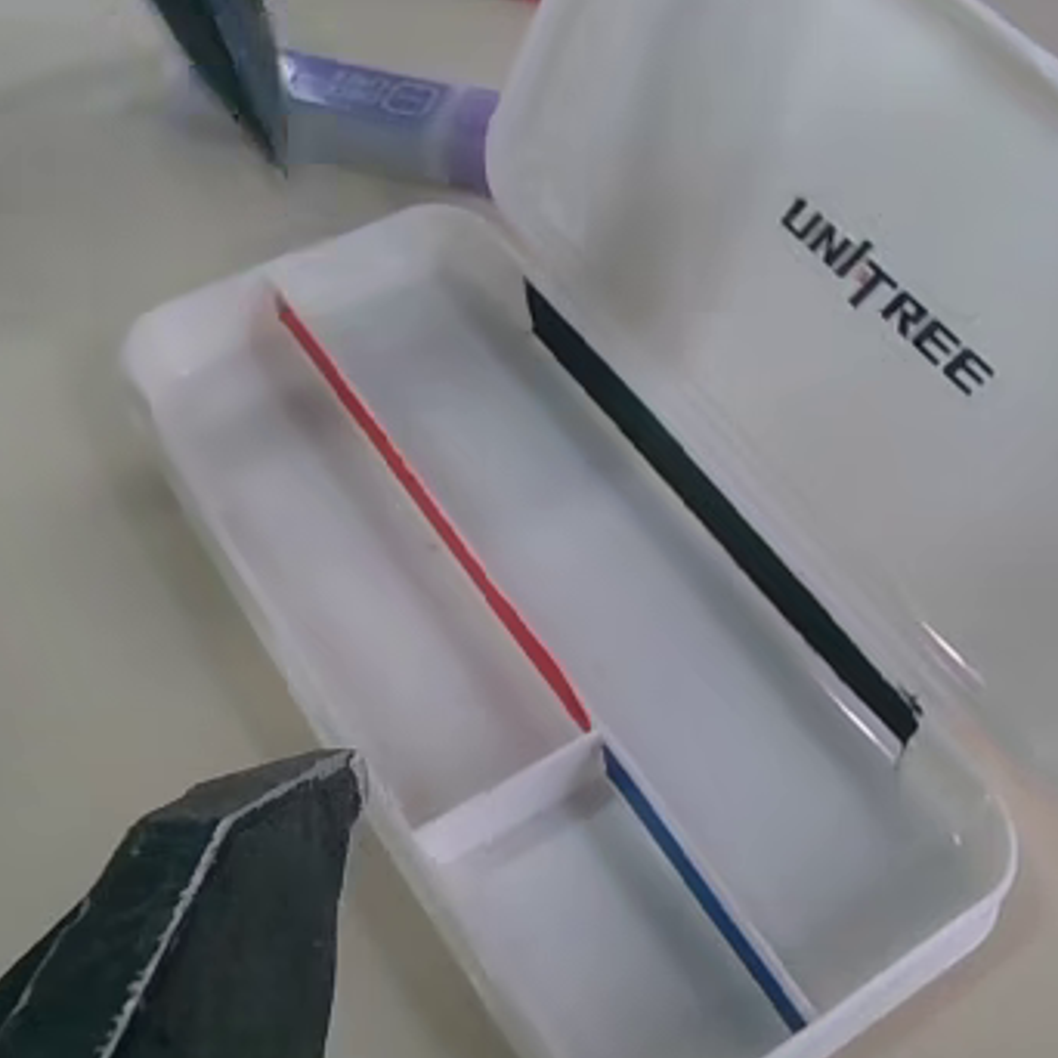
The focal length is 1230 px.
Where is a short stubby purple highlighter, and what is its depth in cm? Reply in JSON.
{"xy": [382, 119], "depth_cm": 29.3}
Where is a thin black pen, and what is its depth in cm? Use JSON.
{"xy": [716, 521], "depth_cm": 23.9}
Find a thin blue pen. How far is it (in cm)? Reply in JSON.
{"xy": [703, 892], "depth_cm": 20.4}
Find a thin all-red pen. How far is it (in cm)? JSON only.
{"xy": [434, 508], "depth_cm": 23.7}
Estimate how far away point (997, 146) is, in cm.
19.8
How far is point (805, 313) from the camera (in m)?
0.23
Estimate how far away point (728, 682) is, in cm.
22.6
